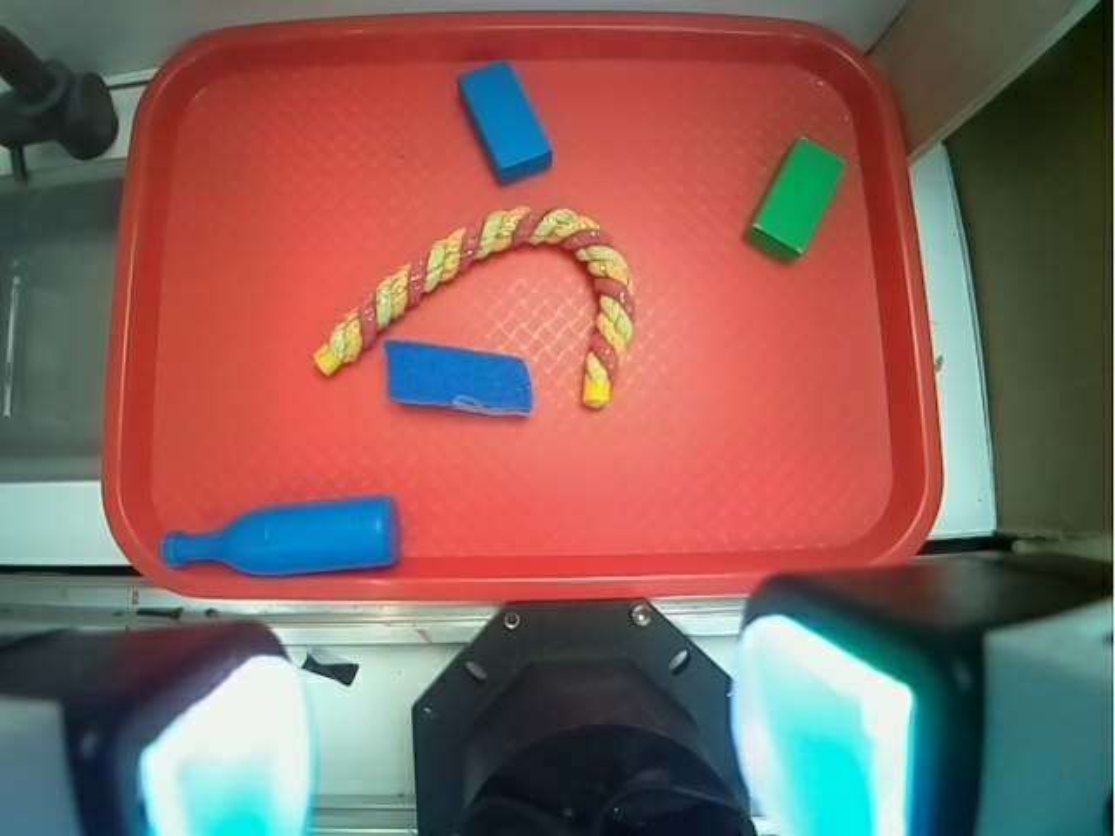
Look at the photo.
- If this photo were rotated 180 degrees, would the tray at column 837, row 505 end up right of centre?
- no
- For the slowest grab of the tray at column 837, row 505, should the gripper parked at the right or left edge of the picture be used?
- left
